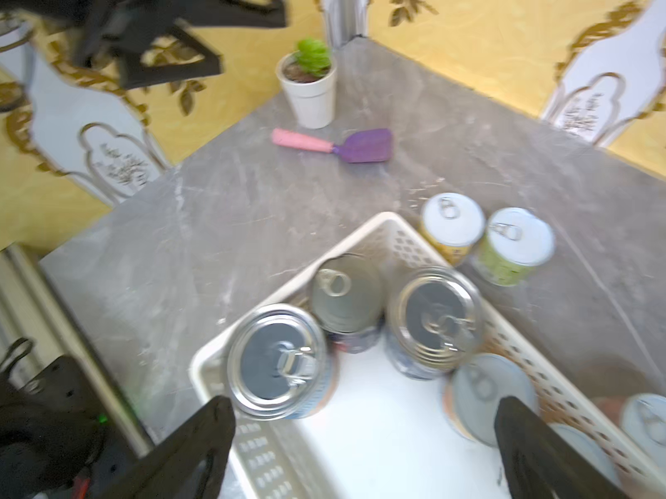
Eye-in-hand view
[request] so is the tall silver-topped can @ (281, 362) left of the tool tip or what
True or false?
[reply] true
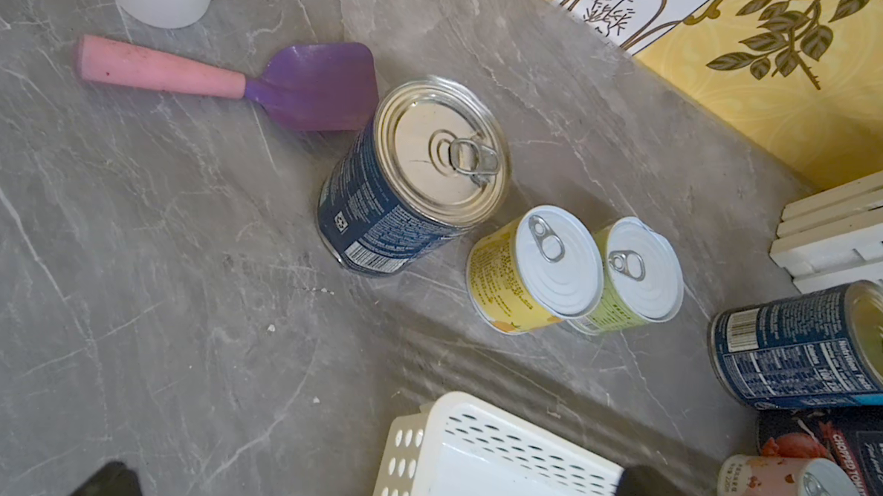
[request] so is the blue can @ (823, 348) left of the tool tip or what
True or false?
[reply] false
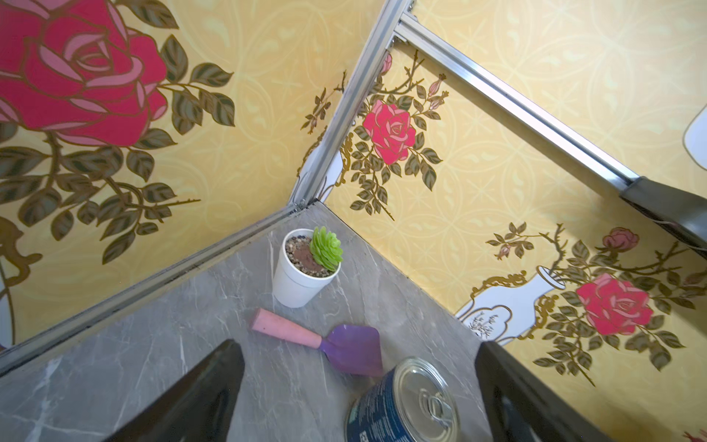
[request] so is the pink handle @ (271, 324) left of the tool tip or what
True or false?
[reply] true
